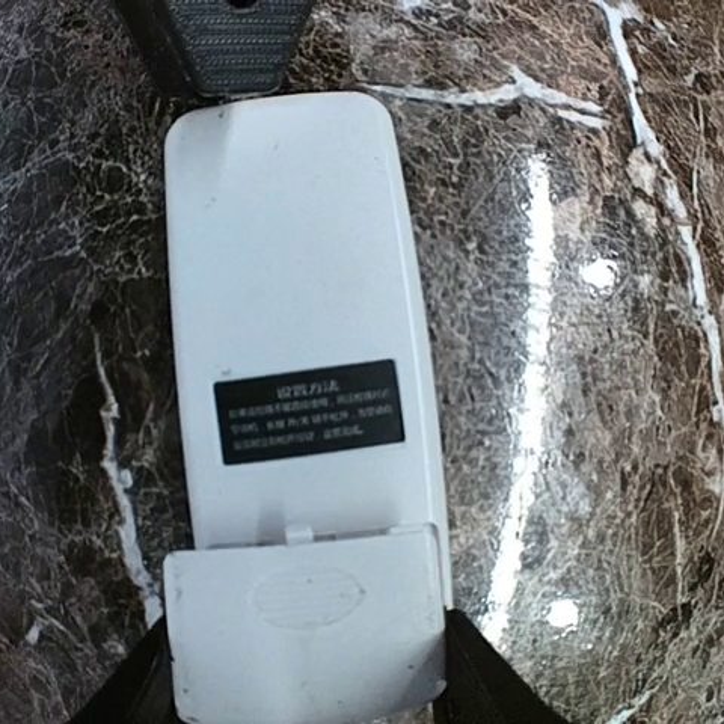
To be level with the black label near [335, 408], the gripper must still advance 2.8 centimetres.
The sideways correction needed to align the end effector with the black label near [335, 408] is 0.4 centimetres right.
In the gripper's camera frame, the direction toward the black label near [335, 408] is up.
